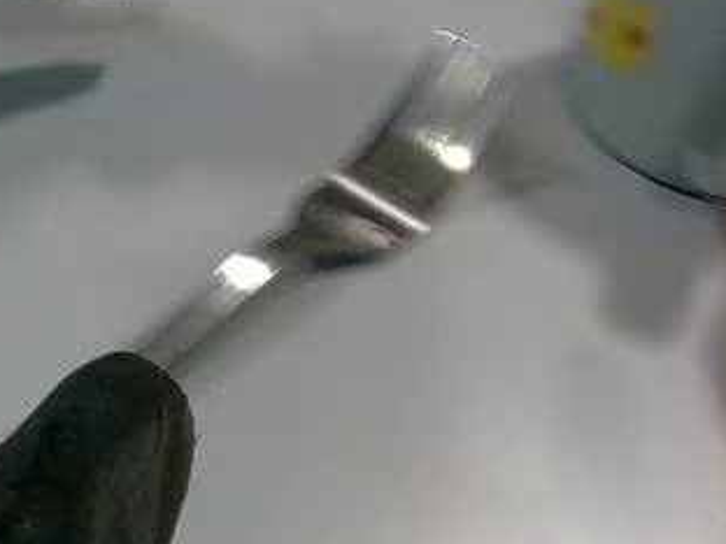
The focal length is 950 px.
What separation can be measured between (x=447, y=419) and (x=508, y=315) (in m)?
0.029

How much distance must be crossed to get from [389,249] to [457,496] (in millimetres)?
58

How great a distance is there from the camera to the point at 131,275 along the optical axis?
18.7cm

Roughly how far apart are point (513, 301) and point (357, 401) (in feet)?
0.136

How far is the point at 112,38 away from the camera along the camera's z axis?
237 mm

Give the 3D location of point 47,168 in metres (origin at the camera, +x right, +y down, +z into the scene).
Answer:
(-0.066, -0.021, 0.205)

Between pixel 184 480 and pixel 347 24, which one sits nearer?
pixel 184 480

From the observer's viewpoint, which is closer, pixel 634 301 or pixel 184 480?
pixel 184 480

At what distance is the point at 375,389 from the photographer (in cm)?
17.5

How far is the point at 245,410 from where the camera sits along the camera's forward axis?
169 millimetres

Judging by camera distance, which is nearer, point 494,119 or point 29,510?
point 29,510

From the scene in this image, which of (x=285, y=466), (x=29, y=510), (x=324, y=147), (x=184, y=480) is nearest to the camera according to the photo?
(x=29, y=510)

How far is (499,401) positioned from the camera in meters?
0.176

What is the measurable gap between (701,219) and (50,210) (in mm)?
141

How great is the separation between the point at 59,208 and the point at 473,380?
91 mm

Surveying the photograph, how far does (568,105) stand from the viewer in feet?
0.773

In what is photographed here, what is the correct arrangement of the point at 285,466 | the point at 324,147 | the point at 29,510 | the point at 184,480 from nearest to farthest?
1. the point at 29,510
2. the point at 184,480
3. the point at 285,466
4. the point at 324,147

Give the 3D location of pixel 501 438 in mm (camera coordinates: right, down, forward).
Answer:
(25, 31, 171)

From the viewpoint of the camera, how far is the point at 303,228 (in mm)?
200

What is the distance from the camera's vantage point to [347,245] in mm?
198

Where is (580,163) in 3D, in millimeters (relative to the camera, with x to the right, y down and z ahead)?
(51, -25, 222)

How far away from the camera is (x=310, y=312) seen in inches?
7.28

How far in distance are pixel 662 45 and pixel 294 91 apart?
0.085m
